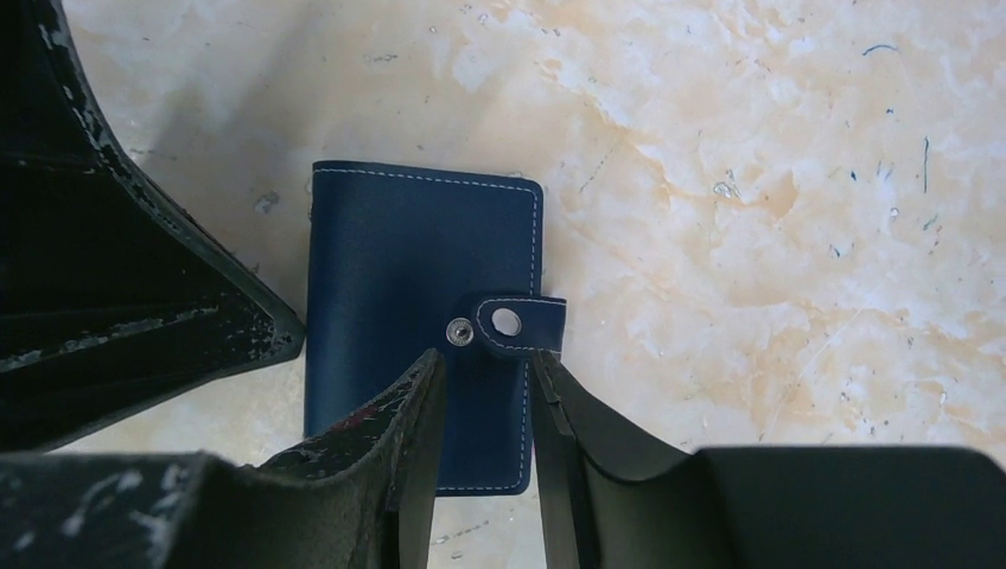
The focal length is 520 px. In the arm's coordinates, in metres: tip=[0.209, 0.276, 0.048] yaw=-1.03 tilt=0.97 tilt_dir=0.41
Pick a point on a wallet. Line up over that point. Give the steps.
Wallet: pixel (424, 275)
Where the gripper would land: (481, 356)
Error right in the picture ≈ -0.018 m
Error up in the picture ≈ 0.026 m
Picture right, in the arm's axes = (cos(yaw), sin(yaw)) = (cos(-1.03), sin(-1.03)) = (0.515, -0.857)
Picture up, in the arm's axes = (-sin(yaw), cos(yaw)) = (0.857, 0.515)
Move = error right × picture right + error up × picture up = -0.018 × (0.515, -0.857) + 0.026 × (0.857, 0.515) = (0.013, 0.029) m
Target = tip + move = (0.209, 0.276) + (0.013, 0.029) = (0.222, 0.305) m
Length of the move = √(0.013² + 0.029²) = 0.032 m
Lined up before moving (within 0.02 m)? 0.032 ≥ 0.02, so no
